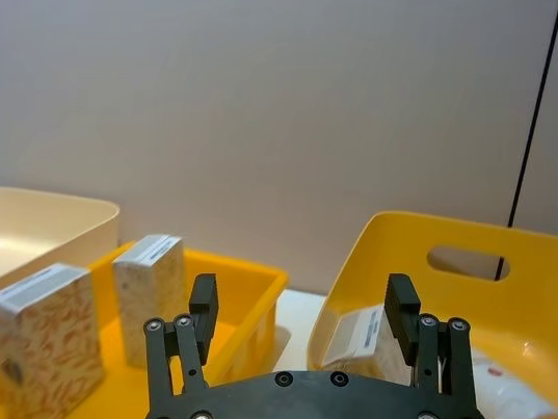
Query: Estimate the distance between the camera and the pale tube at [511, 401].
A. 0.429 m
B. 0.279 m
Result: B
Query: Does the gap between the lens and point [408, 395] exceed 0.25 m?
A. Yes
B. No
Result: B
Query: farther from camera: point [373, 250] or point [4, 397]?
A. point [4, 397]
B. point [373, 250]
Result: B
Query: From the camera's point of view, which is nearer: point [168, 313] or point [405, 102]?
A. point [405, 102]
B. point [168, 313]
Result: B
